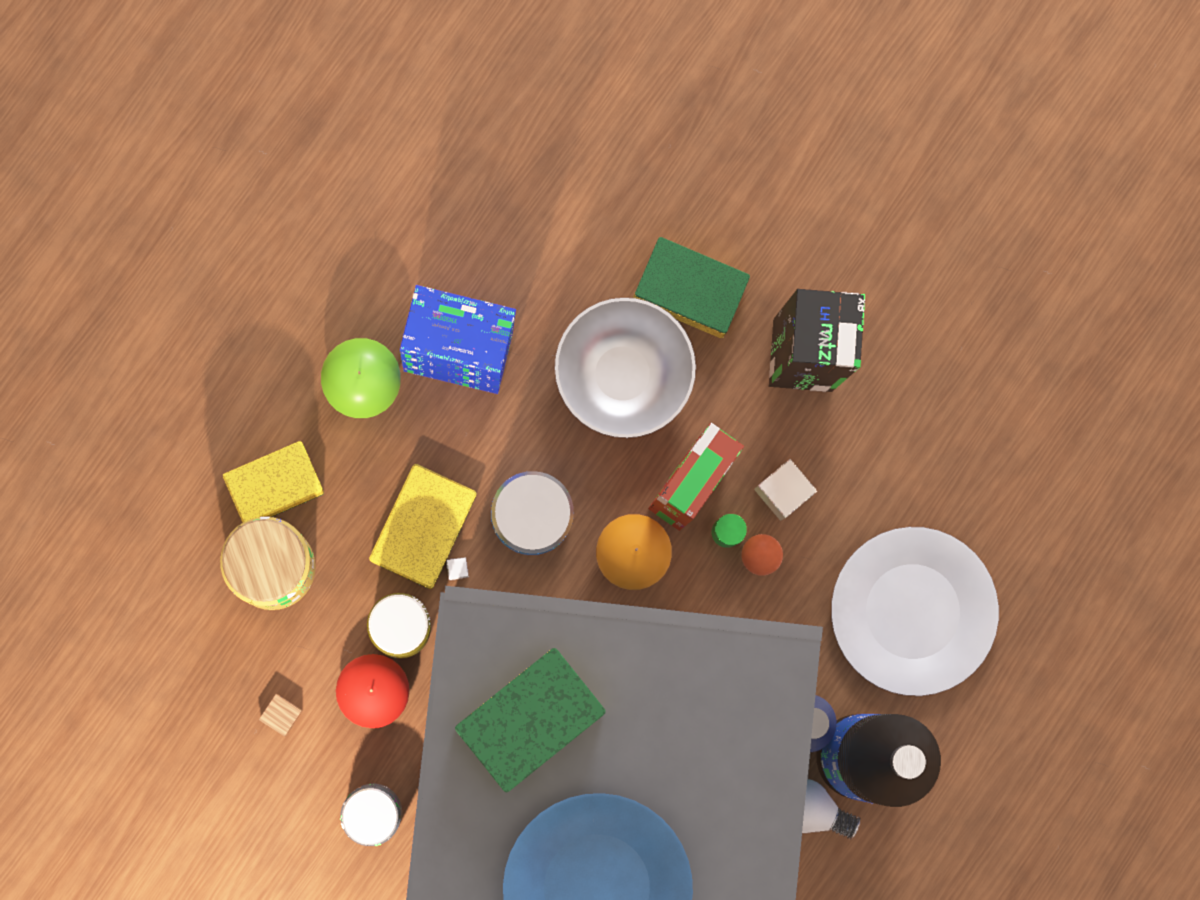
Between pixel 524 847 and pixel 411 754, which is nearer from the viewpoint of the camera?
pixel 524 847

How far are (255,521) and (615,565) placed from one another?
0.367 meters

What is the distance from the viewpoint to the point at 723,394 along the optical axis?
9.008 ft

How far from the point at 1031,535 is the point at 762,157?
19.29 inches

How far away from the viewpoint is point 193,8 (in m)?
2.757

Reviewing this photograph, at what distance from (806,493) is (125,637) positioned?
716 mm

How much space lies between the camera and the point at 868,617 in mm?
2726

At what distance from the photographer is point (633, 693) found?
7.172ft

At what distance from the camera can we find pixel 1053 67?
2.800 meters

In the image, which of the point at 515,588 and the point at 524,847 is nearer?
the point at 524,847

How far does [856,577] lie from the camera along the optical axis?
272.1 cm

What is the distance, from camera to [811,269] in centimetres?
276.4

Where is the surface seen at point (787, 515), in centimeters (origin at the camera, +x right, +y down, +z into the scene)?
(19.3, 6.7, 269.3)

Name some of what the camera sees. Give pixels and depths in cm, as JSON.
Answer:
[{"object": "jar", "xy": [399, 625], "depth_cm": 259.5}, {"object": "sponge", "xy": [273, 483], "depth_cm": 267.4}]

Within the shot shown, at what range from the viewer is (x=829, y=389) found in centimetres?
273.3

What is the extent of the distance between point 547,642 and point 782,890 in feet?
0.933

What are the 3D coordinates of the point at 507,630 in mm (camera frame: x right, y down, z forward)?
(-77, 151, 2186)

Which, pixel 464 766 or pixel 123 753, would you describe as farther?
pixel 123 753
